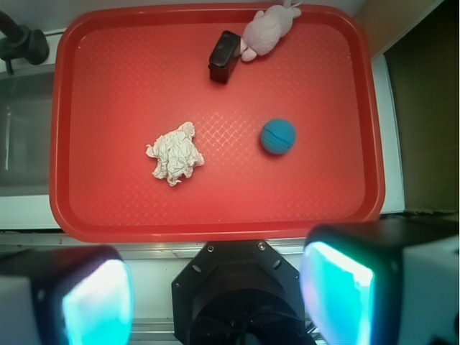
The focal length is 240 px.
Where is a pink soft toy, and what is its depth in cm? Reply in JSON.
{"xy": [267, 32], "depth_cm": 26.4}
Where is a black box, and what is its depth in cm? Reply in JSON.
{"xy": [224, 57], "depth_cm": 25.4}
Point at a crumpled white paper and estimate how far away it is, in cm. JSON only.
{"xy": [174, 152], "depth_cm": 24.4}
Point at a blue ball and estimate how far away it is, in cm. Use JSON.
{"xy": [278, 136], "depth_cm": 25.1}
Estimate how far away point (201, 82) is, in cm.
29.4
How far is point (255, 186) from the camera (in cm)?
28.3
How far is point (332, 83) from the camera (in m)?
0.300
